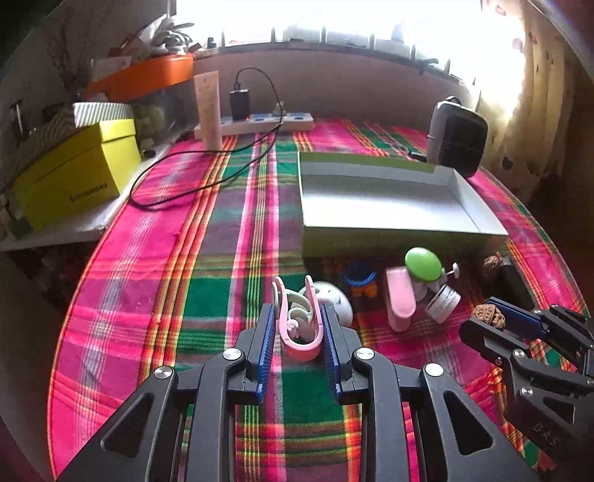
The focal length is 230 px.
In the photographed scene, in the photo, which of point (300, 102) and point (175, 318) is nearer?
point (175, 318)

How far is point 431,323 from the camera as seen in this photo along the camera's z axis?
0.504ft

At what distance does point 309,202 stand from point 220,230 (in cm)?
10.0

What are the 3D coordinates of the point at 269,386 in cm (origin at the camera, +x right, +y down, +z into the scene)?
(-1.7, 8.5, 12.6)

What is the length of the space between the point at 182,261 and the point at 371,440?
0.653 feet

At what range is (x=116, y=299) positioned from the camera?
0.524 feet

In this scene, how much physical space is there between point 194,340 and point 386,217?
0.726 feet

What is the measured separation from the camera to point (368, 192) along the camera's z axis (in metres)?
0.267

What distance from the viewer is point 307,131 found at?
42.7 cm

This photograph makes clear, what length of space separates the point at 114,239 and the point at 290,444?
272 mm

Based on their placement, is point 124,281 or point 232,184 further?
point 232,184

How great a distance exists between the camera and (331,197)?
25.7cm

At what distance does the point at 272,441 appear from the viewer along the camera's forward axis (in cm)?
10.1

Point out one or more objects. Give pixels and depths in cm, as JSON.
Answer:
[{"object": "pink clip", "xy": [297, 326], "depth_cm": 11.2}]

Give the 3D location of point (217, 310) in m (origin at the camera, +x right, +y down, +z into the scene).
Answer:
(-0.060, 0.044, 0.161)

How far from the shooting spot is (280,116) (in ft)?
1.328

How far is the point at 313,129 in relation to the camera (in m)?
0.437

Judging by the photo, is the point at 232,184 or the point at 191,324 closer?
the point at 191,324
